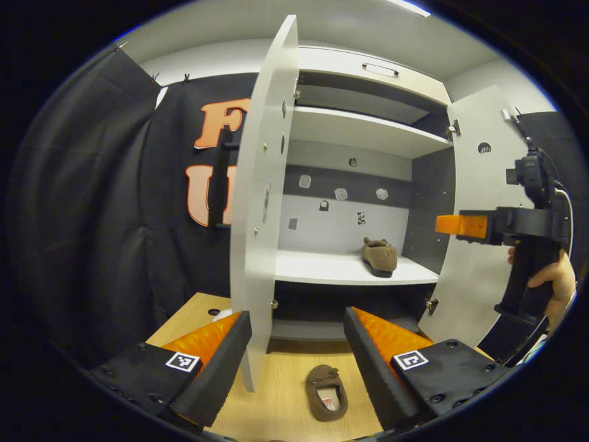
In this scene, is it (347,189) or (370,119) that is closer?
(370,119)

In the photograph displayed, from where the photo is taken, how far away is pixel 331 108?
69.0cm

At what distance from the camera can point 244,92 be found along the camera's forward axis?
0.83 metres

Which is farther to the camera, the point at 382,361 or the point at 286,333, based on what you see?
the point at 286,333

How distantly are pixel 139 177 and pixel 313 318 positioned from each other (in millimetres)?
1141

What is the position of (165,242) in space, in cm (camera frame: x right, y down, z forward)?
(-68.0, 12.8, 87.3)

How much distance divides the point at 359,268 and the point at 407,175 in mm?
492

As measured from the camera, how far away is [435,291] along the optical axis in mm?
430

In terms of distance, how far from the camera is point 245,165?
17.9 cm

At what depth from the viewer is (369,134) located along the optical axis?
1.713 feet

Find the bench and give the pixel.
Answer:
(284, 393)

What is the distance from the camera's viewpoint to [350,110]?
688 millimetres

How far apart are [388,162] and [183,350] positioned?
0.83 meters

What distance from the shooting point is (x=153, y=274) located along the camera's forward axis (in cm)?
85.5

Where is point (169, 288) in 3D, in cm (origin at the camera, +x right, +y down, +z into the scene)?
(-69.9, 42.3, 87.7)

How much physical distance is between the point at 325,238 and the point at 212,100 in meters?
1.02

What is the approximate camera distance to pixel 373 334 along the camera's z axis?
9.7 centimetres
